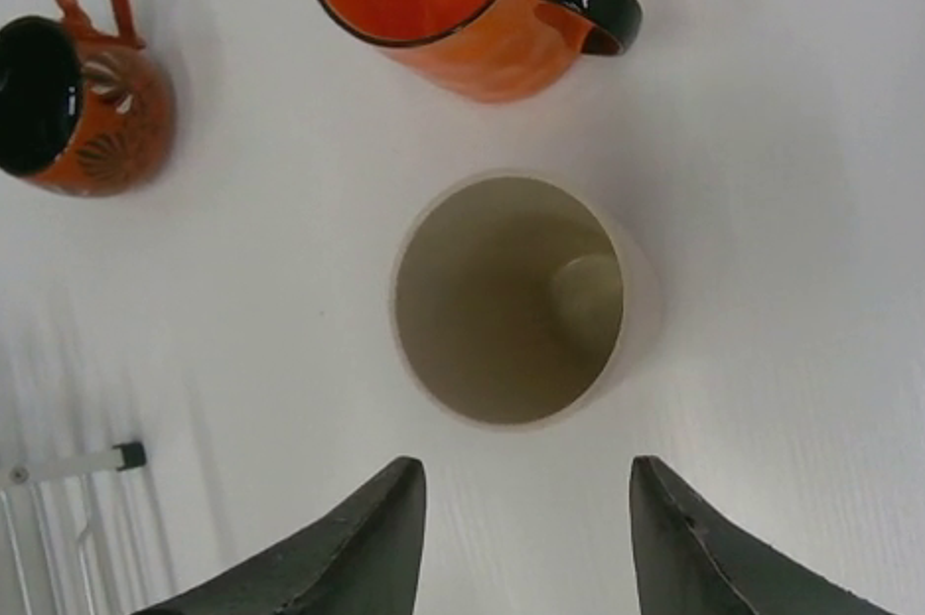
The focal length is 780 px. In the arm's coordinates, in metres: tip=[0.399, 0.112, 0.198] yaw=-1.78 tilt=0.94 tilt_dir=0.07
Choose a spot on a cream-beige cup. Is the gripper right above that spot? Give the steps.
Cream-beige cup: pixel (525, 300)
Where the gripper would land: (681, 423)
Error right in the image ≈ -0.060 m
Error up in the image ≈ 0.050 m
Image right, in the arm's axes = (cos(yaw), sin(yaw)) = (cos(-1.78), sin(-1.78)) = (-0.208, -0.978)
Image up, in the arm's axes = (-sin(yaw), cos(yaw)) = (0.978, -0.208)
Move = error right × image right + error up × image up = -0.060 × (-0.208, -0.978) + 0.050 × (0.978, -0.208) = (0.061, 0.048) m
Target = tip + move = (0.399, 0.112) + (0.061, 0.048) = (0.460, 0.160) m
Length of the move = √(0.061² + 0.048²) = 0.078 m
Lined up (within 0.02 m)? 0.078 ≥ 0.02, so no
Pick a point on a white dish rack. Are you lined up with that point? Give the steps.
White dish rack: pixel (34, 546)
Where the gripper would land: (681, 423)
Error right in the image ≈ -0.372 m
Error up in the image ≈ -0.083 m
Image right, in the arm's axes = (cos(yaw), sin(yaw)) = (cos(-1.78), sin(-1.78)) = (-0.208, -0.978)
Image up, in the arm's axes = (-sin(yaw), cos(yaw)) = (0.978, -0.208)
Move = error right × image right + error up × image up = -0.372 × (-0.208, -0.978) + (-0.083) × (0.978, -0.208) = (-0.004, 0.381) m
Target = tip + move = (0.399, 0.112) + (-0.004, 0.381) = (0.395, 0.493) m
Length of the move = √((-0.004)² + 0.381²) = 0.381 m
Lined up (within 0.02 m)? 0.381 ≥ 0.02, so no
